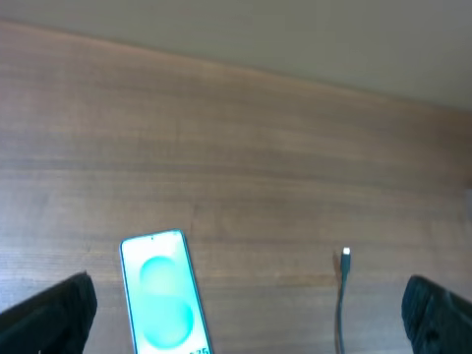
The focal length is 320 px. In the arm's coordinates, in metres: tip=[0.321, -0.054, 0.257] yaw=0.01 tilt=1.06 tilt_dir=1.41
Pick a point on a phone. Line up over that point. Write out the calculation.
Phone: pixel (169, 332)
Going straight down, the gripper lands: below the picture
Error right in the picture ≈ -0.005 m
Error up in the picture ≈ 0.019 m
Picture right, in the arm's axes = (cos(yaw), sin(yaw)) = (cos(0.01), sin(0.01)) = (1.000, 0.010)
Picture up, in the arm's axes = (-sin(yaw), cos(yaw)) = (-0.010, 1.000)
Move = error right * picture right + error up * picture up = -0.005 * (1.000, 0.010) + 0.019 * (-0.010, 1.000) = (-0.005, 0.019) m
New position = tip + move = (0.321, -0.054) + (-0.005, 0.019) = (0.316, -0.035) m
Length of the move = sqrt((-0.005)^2 + 0.019^2) = 0.01965 m
Lined up to begin with (within 0.02 m)? 0.01965 < 0.02, so yes
